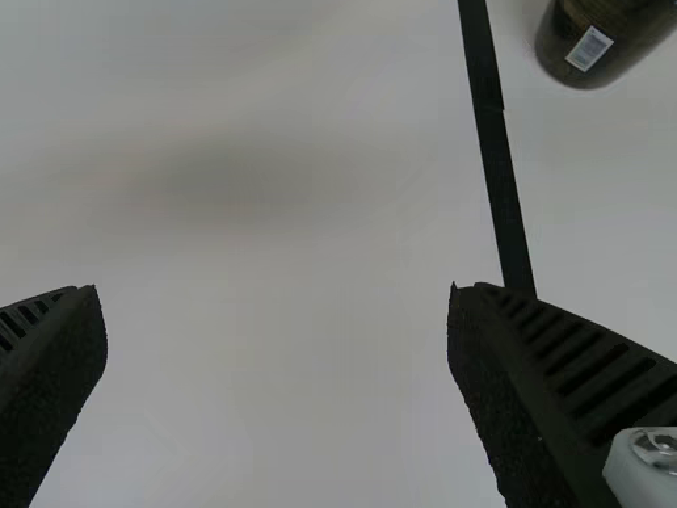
Question: depth of the bottle @ column 627, row 11
Answer: 0.266 metres

Question: depth of the spot at column 29, row 240
Answer: 0.314 metres

Question: depth of the spot at column 366, row 506
Answer: 0.283 metres

